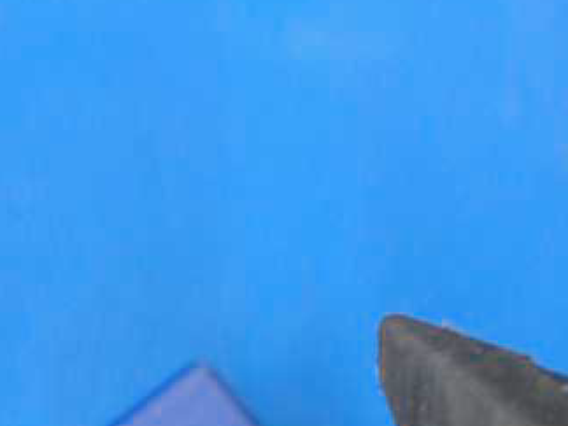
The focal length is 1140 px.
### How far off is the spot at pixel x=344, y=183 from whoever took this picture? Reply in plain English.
From where the picture was taken, the spot at pixel x=344, y=183 is about 314 mm away.

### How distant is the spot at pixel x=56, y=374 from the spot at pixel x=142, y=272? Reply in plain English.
From the spot at pixel x=142, y=272 to the spot at pixel x=56, y=374 it is 35 mm.

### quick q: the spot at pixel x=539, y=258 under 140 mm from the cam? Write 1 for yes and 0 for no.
0

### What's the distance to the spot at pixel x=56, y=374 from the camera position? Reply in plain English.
Measured from the camera, the spot at pixel x=56, y=374 is 284 mm away.

